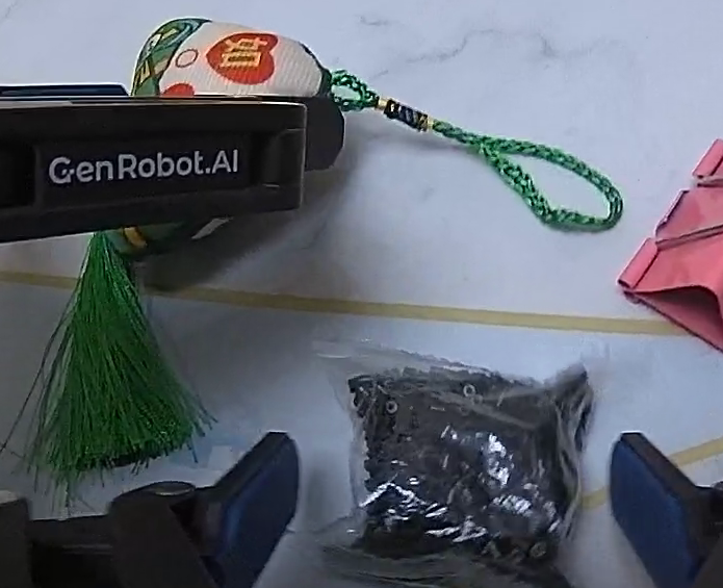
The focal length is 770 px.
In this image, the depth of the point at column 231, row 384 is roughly 20.0 centimetres.
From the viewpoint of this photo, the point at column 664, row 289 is 17.2 centimetres away.
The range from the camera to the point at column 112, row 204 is 11.6 centimetres.
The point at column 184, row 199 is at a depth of 12.5 centimetres.
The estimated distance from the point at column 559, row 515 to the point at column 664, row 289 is 6.4 centimetres.
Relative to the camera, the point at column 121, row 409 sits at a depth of 20.0 centimetres.
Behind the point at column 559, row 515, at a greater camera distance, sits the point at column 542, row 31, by 8.9 centimetres.
